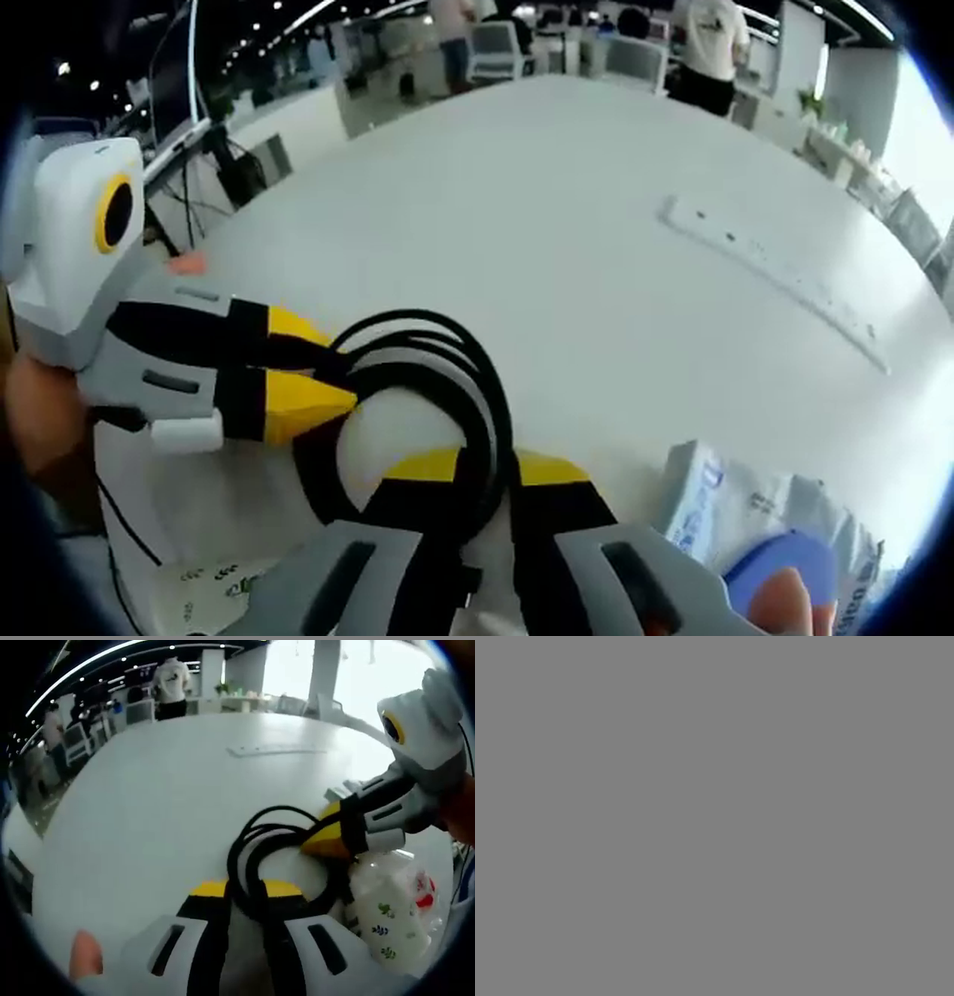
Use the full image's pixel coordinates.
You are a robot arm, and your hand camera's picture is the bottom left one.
The surface at x=190, y=874 lies at roughly 127 mm from the camera.
Comparing how far the surface at x=297, y=745 and the white desk near x=164, y=803 are from the camera, the nearer is the white desk near x=164, y=803.
Measured from the camera, the surface at x=353, y=803 is 126 mm away.
The surface at x=337, y=814 is at a depth of 136 mm.
Looking through the camera, the surface at x=291, y=691 is about 2599 mm away.
Between the surface at x=208, y=843 and the surface at x=135, y=701, the one more in the foreground is the surface at x=208, y=843.
The white desk near x=164, y=803 and the surface at x=337, y=814 are 205 mm apart.
The real-world distance between the surface at x=190, y=874 and the surface at x=208, y=843 is approximately 37 mm.
